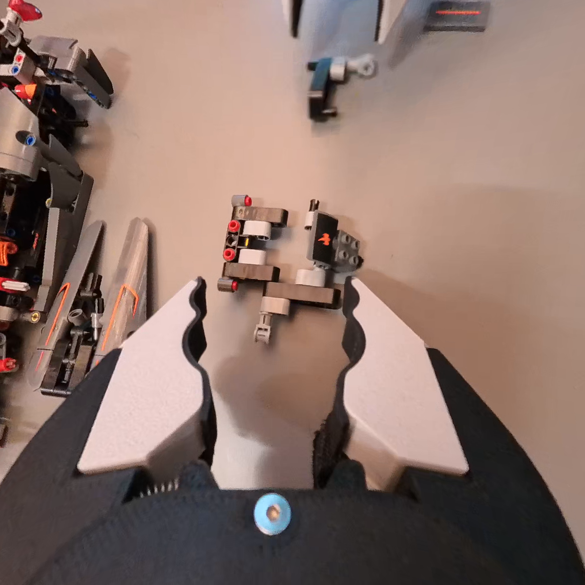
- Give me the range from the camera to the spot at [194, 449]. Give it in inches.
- approx. 2.7in
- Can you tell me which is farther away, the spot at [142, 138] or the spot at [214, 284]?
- the spot at [142, 138]
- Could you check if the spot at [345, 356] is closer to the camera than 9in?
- yes
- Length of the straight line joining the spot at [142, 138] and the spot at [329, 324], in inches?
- approx. 6.9in
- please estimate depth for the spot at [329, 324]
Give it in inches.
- approx. 6.2in
